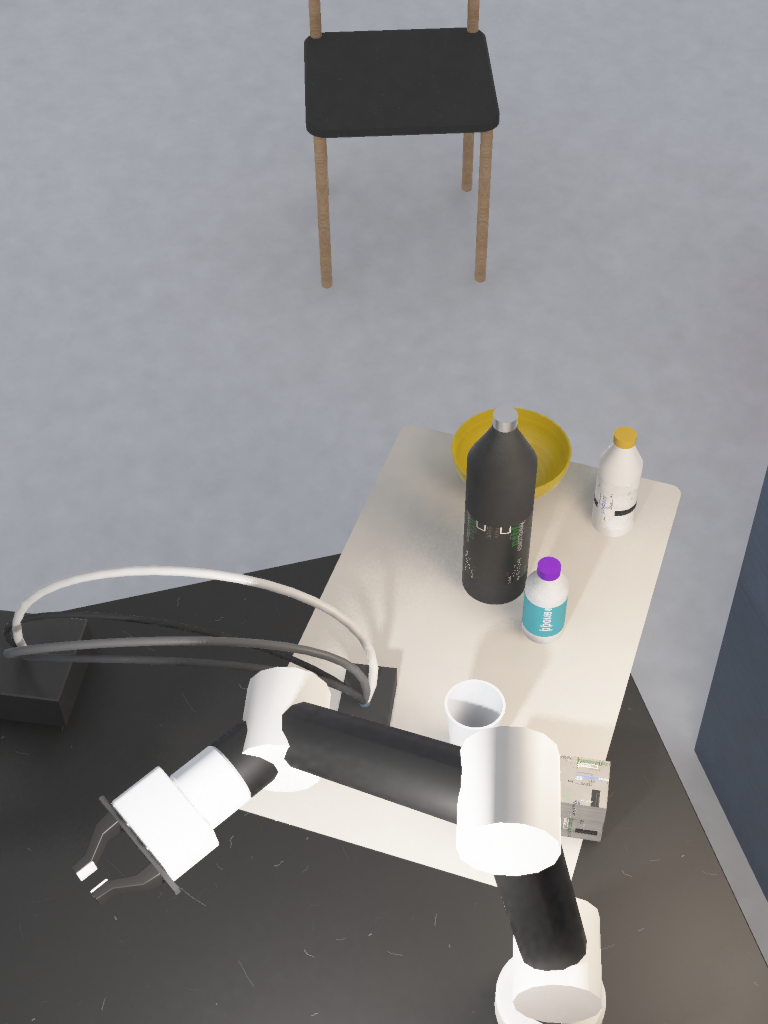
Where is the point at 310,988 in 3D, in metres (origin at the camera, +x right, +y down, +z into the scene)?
(-0.081, 0.524, 1.626)

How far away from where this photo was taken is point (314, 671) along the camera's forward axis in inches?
70.85

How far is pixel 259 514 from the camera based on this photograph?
10.318 feet

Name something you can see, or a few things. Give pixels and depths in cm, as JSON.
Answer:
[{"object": "cup", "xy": [472, 709], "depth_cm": 181.2}]

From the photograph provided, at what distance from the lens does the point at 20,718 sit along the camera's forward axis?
6.104 feet

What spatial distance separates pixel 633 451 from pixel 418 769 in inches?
29.92

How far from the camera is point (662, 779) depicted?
1.80 metres

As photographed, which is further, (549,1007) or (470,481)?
(470,481)

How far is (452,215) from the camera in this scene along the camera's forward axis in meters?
3.85

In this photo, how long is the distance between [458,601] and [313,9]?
2030 mm

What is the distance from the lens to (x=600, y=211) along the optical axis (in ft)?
12.65

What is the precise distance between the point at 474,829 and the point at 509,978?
1.383 ft

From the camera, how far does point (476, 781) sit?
50.34 inches

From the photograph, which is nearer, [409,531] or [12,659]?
[12,659]

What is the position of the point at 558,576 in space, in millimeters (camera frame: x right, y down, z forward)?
(220, 81, 1868)

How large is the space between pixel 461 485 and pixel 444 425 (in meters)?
1.20

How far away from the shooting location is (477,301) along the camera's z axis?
361.3 cm

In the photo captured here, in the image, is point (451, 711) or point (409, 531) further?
point (409, 531)
